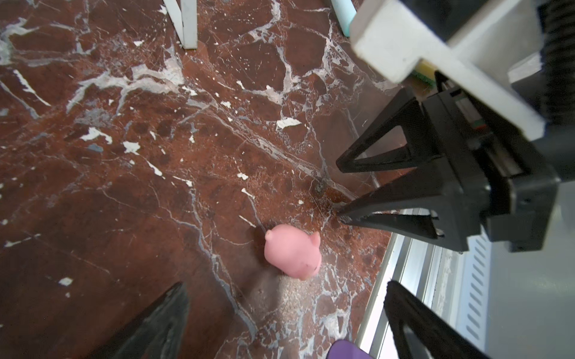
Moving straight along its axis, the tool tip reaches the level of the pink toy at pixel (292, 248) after 42 millimetres.
